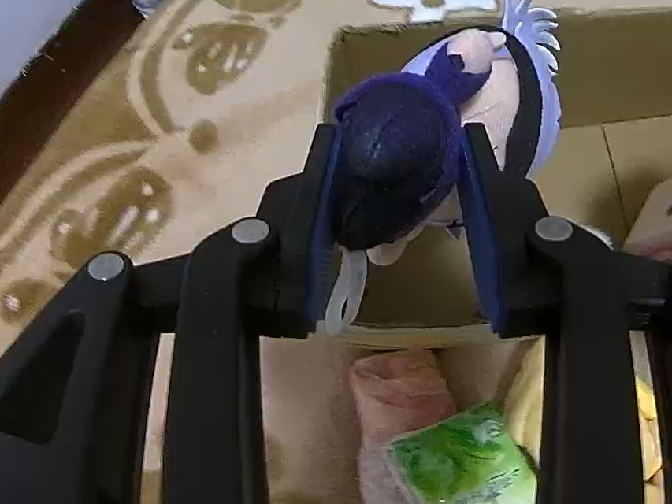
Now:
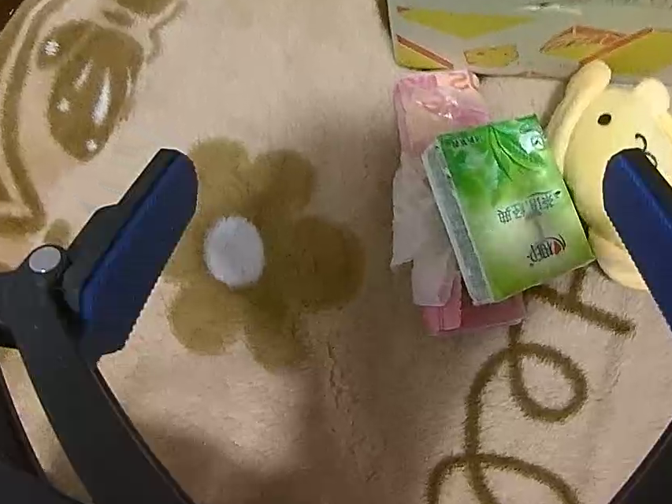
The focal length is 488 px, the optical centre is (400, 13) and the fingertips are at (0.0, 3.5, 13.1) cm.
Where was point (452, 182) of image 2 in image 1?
[409, 479]
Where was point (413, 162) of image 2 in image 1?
[375, 447]
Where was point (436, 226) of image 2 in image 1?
[402, 502]
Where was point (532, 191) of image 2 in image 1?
[488, 477]
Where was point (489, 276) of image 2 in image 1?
out of view
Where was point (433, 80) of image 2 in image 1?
[386, 366]
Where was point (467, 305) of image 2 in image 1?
out of view
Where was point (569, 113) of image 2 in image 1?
[523, 396]
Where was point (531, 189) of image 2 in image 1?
[487, 475]
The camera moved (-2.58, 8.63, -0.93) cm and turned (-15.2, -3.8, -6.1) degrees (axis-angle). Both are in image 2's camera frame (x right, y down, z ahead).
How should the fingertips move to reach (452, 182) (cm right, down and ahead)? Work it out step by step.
In image 1: (409, 479)
Lens distortion: too large to triangulate
Depth by eye ~ 18.8 cm
Right of the camera ~ 2.1 cm
Down from the camera ~ 6.8 cm
Offset = (right, down, depth) - fingertips = (2.1, 6.8, 18.8) - (0.0, 3.5, 13.1) = (2.1, 3.3, 5.7) cm
Between the fingers? no
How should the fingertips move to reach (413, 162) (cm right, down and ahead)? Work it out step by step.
In image 1: (375, 447)
Lens distortion: too large to triangulate
Depth by eye ~ 22.3 cm
Right of the camera ~ 0.6 cm
Down from the camera ~ 7.0 cm
Offset = (right, down, depth) - fingertips = (0.6, 7.0, 22.3) - (0.0, 3.5, 13.1) = (0.6, 3.5, 9.2) cm
Between the fingers? no
